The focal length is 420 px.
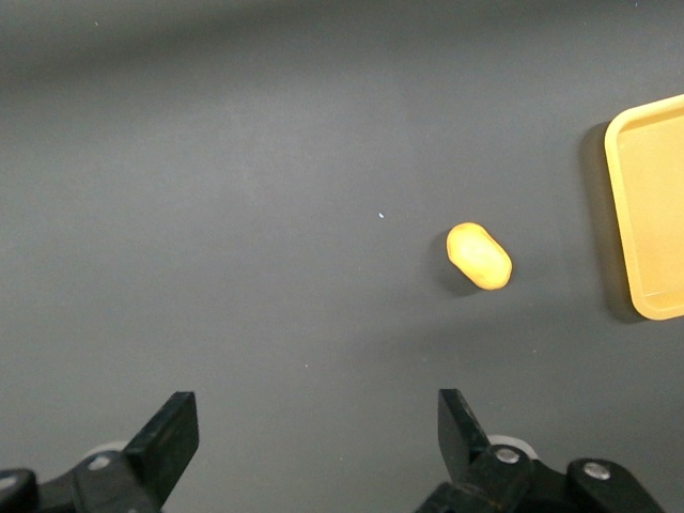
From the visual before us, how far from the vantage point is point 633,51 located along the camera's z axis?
0.499m

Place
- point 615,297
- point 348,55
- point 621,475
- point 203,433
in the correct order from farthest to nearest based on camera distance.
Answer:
point 203,433 > point 615,297 > point 348,55 > point 621,475

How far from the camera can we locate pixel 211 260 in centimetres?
54.4

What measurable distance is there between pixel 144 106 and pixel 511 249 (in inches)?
19.75

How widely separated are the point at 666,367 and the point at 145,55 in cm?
78.8

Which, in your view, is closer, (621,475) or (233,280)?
(621,475)

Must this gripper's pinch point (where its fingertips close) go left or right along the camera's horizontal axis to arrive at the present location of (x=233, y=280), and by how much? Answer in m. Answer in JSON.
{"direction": "left", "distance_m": 0.137}

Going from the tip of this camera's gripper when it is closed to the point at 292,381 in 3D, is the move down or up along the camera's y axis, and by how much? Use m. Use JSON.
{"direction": "down", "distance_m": 0.101}

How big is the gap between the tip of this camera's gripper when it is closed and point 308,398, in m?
0.424

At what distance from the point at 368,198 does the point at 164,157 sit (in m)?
0.266

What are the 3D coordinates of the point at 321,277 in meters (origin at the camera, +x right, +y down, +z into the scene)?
(-0.032, 0.021, 0.544)

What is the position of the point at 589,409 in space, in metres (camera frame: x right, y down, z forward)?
(0.333, 0.203, 0.560)

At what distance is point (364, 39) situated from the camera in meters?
0.504

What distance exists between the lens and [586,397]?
55.8 cm

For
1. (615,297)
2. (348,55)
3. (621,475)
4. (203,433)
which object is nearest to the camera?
(621,475)

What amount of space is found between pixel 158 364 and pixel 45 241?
22.2cm

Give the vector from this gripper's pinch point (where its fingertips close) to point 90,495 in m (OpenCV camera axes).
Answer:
(-0.046, -0.010, -0.074)

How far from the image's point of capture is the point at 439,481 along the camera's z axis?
579 mm

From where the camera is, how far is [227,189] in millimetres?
531

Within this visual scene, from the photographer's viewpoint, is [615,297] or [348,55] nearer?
[348,55]

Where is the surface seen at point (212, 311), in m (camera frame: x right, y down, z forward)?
(-0.178, 0.067, 0.553)

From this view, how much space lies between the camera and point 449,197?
1.729 feet

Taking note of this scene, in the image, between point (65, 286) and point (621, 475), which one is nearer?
point (621, 475)

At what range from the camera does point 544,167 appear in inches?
20.44

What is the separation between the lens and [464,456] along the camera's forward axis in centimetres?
11.7

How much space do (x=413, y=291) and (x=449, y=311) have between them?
2.19 inches

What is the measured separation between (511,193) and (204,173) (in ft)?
1.286
